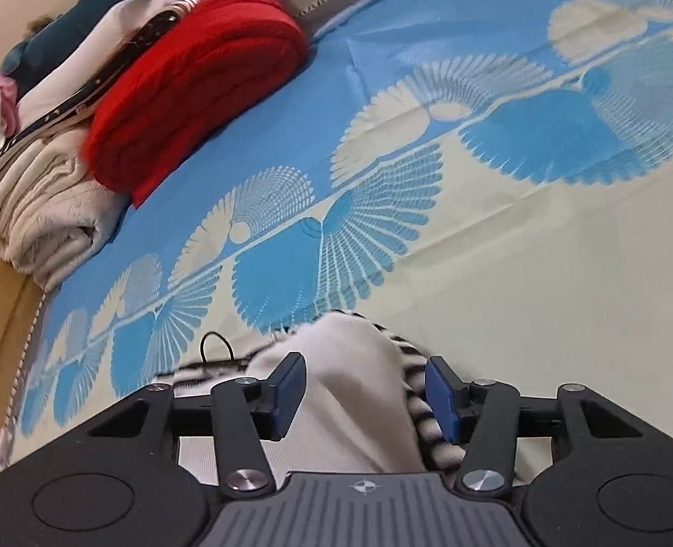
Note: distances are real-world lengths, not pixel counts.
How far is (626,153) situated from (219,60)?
0.713m

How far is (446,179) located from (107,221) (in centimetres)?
90.5

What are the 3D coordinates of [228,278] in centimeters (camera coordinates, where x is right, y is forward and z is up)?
(-13.2, 47.4, -0.6)

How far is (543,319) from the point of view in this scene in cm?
22.5

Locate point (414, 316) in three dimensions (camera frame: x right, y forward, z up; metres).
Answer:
(0.057, 0.287, -0.032)

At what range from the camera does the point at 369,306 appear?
1.039ft

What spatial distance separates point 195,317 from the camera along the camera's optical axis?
474 mm

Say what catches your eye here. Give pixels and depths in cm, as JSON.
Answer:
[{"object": "folded red blanket", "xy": [198, 81], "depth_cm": 71.1}, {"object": "beige blanket", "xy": [43, 215], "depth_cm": 88.8}]

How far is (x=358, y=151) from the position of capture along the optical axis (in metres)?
0.448

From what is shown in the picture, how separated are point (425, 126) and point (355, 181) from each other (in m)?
0.097

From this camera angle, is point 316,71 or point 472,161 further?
point 316,71

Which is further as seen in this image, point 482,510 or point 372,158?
point 372,158

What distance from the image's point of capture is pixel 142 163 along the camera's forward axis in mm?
847

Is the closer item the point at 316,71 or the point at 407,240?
the point at 407,240

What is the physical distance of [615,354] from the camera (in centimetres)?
18.4

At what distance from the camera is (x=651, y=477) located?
4.5 cm

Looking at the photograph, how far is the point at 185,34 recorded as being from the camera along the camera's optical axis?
2.220 feet

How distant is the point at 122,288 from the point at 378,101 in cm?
57.6
